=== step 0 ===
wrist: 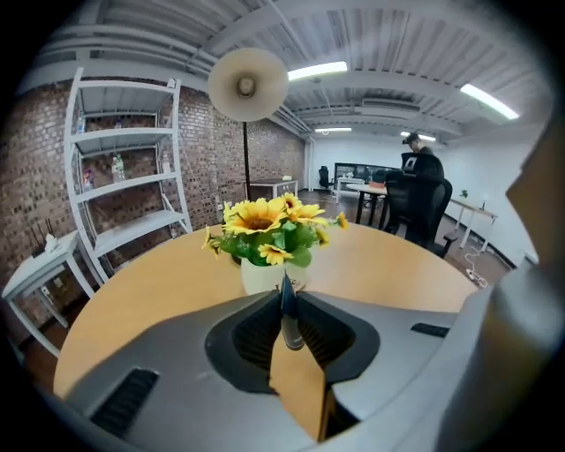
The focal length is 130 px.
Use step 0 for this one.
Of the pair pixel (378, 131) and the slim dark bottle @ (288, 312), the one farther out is pixel (378, 131).
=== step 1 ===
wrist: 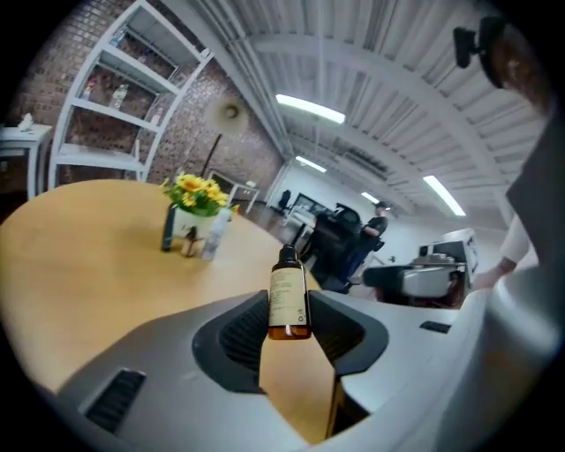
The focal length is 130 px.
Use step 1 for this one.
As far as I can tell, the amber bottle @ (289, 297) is 9.1 cm from the camera.
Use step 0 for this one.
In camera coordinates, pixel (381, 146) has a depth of 387.8 cm.
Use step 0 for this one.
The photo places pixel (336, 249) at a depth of 37.6 cm.
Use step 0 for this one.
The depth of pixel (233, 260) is 32.8 cm.
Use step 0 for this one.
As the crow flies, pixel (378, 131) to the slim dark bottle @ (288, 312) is 604.2 cm.
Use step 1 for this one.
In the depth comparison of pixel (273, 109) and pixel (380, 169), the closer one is pixel (273, 109).
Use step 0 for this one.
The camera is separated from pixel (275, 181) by 279.9 cm.
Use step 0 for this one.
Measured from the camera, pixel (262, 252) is 14.6 cm away.
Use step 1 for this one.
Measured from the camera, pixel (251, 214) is 385.6 cm away.
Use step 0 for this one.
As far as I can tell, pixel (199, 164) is 178.6 cm from the camera.
